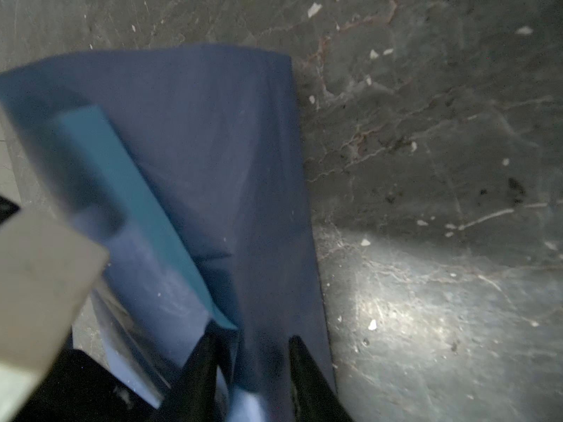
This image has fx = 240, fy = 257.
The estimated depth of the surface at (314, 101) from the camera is 12.9 cm.
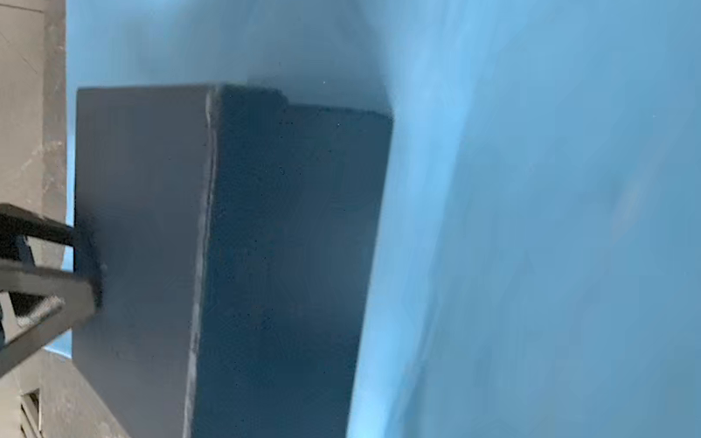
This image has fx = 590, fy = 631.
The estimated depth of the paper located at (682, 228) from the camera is 15.7 cm.
